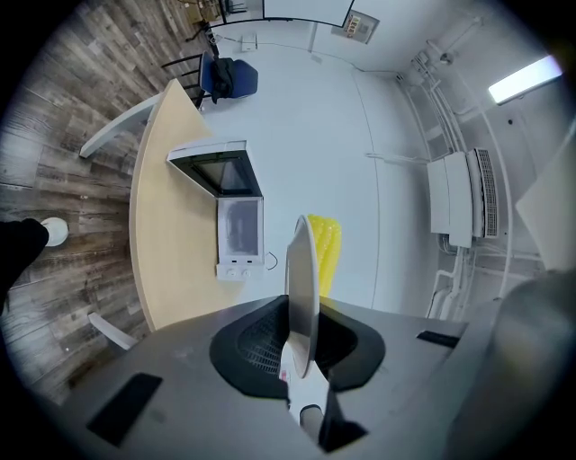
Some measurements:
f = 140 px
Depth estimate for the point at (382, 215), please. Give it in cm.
125.2 cm
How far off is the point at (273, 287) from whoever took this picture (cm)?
117.8 cm
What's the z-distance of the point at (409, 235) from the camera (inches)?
51.2 in
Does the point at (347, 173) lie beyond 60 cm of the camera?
yes
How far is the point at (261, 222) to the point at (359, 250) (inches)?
41.3 in
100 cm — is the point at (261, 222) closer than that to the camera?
yes
